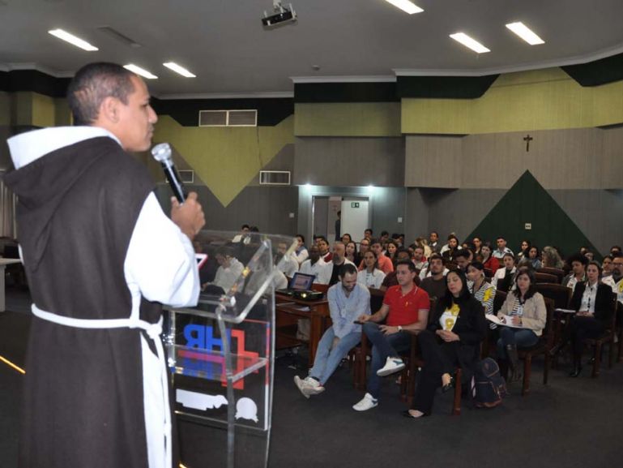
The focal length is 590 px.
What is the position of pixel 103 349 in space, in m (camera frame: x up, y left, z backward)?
(-0.27, 0.49, -1.40)

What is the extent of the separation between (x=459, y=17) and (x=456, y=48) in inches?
74.0

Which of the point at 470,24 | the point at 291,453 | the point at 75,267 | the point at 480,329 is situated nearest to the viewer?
the point at 75,267

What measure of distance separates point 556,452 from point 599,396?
5.60 feet

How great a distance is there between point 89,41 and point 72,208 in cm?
1194

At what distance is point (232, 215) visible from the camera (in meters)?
16.9

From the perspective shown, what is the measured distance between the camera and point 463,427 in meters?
4.72

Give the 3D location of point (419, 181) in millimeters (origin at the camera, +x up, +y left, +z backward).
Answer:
(1227, -2511, -13803)

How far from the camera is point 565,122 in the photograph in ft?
41.2

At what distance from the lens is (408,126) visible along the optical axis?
13655 millimetres

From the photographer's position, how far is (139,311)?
144cm

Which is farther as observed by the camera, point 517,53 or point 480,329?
point 517,53

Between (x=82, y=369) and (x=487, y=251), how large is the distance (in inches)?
405

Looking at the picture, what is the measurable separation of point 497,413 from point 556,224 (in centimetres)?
879

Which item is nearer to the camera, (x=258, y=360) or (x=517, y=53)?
(x=258, y=360)

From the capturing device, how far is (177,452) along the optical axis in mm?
1568

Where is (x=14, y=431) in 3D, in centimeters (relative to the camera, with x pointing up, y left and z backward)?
(-142, 213, -425)

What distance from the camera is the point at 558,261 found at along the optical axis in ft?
32.5

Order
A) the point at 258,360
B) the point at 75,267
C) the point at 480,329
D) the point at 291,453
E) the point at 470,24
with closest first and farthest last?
the point at 75,267
the point at 258,360
the point at 291,453
the point at 480,329
the point at 470,24

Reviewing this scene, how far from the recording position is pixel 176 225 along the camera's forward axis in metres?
1.37

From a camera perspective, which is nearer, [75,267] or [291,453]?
[75,267]

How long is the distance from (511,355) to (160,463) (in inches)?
187

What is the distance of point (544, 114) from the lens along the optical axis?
12825mm
